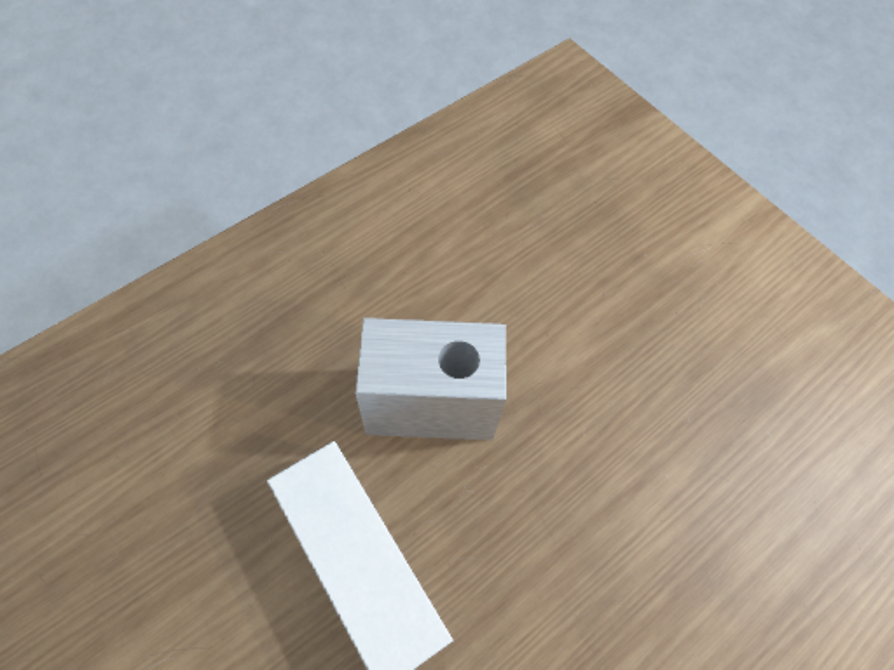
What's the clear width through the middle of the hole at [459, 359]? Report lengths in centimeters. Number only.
2.1
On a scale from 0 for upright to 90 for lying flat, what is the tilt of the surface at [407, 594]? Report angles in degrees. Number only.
90
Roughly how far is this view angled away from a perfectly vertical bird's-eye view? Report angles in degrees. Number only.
27
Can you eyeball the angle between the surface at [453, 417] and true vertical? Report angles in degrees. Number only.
0
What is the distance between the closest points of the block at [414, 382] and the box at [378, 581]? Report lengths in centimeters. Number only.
1.9
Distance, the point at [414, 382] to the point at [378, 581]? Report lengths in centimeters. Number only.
10.0
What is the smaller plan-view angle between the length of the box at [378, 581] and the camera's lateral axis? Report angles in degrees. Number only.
57
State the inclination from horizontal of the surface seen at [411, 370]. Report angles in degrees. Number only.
0
